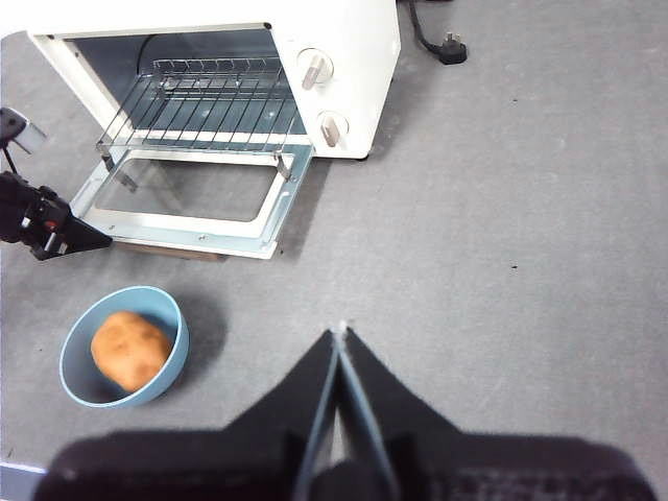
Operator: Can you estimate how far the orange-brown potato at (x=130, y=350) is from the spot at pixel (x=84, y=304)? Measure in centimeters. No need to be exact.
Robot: Around 16cm.
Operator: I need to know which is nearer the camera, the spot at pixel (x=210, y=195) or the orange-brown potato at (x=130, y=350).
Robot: The orange-brown potato at (x=130, y=350).
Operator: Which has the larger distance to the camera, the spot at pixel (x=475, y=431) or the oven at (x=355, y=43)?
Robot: The oven at (x=355, y=43).
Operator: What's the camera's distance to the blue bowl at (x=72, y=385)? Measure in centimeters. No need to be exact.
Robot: Around 43cm.
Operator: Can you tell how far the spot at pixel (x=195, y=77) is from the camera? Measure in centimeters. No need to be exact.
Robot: Around 67cm.
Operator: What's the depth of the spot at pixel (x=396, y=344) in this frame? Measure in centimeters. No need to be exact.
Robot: Around 45cm.
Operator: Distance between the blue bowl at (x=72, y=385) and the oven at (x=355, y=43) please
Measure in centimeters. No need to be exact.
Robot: Around 42cm.
